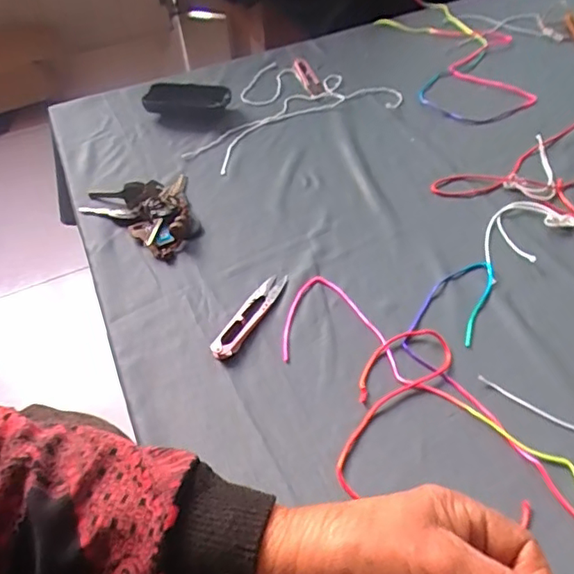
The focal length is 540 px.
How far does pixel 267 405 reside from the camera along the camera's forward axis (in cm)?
42.6

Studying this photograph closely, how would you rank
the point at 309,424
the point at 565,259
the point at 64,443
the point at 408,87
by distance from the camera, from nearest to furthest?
1. the point at 64,443
2. the point at 309,424
3. the point at 565,259
4. the point at 408,87

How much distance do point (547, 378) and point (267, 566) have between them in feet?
0.955

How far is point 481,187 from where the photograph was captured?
0.583 metres

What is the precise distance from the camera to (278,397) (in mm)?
429

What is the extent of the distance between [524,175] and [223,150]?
35.5 centimetres

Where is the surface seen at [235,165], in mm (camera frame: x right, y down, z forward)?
(-63, -148, 651)

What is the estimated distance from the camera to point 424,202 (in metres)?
0.576

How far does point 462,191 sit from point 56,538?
497mm

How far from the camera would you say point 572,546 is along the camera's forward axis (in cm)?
34.5

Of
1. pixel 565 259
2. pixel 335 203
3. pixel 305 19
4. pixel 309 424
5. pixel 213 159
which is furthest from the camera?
pixel 305 19

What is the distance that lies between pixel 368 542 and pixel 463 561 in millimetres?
38

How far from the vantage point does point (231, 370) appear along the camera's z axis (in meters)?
0.449

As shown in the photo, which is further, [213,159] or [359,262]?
[213,159]

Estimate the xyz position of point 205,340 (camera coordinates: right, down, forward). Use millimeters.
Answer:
(-71, 47, 469)

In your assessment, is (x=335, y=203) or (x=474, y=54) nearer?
(x=335, y=203)

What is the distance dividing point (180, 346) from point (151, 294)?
2.79 inches

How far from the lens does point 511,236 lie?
52.7 cm

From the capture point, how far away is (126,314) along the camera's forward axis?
0.496m

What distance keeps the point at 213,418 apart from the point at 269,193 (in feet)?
0.907

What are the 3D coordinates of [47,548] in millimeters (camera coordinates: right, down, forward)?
(-109, 119, 244)

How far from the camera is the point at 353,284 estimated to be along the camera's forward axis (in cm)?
50.3

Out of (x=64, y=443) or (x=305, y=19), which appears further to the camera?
(x=305, y=19)
